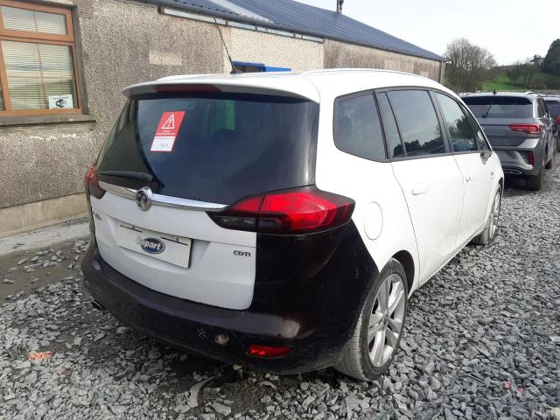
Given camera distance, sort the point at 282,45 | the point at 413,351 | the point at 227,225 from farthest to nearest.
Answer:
the point at 282,45 > the point at 413,351 > the point at 227,225

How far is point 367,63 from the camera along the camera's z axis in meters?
14.2

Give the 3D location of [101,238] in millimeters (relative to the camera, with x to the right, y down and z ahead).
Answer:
(-1081, 173, 2746)

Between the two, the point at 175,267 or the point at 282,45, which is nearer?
the point at 175,267

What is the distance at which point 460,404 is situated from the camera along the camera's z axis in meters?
2.49

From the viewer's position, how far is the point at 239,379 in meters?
2.72

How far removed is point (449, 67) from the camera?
121 ft

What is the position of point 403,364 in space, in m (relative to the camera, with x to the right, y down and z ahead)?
(0.79, 0.98, 2.87)

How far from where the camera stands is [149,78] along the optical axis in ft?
23.0

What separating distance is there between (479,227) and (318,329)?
3.00 metres

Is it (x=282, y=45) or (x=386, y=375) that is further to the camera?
(x=282, y=45)

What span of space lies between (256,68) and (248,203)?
23.4ft

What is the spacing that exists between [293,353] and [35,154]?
4935mm

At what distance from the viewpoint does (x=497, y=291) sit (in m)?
3.95

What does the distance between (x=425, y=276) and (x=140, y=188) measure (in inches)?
81.8

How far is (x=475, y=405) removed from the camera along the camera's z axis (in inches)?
97.8

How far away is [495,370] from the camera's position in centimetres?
280

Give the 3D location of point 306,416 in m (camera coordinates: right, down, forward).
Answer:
(0.14, 1.11, 2.43)

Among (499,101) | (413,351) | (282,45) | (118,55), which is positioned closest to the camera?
(413,351)

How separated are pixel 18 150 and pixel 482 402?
555 cm

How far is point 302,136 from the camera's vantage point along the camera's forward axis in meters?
2.15

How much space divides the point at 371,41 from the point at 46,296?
13942mm

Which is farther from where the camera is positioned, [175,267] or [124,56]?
[124,56]
